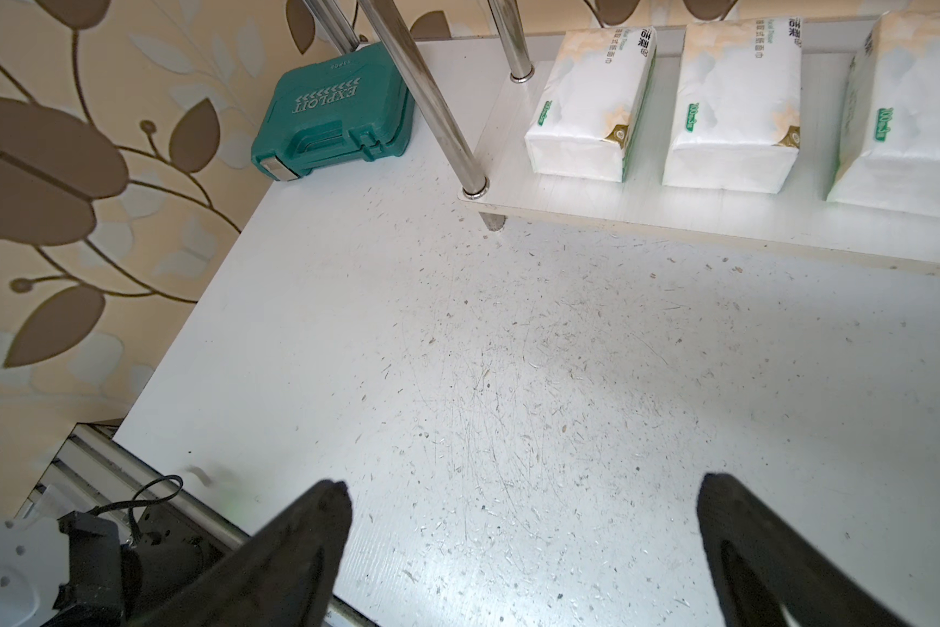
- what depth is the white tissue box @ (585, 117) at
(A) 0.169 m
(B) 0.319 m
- B
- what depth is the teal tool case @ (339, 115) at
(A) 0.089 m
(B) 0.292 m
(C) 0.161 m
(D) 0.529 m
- D
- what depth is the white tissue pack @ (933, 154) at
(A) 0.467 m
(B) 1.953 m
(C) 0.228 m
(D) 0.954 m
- C
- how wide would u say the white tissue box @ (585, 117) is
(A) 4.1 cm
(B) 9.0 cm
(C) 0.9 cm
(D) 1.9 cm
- B
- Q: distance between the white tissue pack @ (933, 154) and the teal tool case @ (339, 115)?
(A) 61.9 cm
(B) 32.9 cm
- A
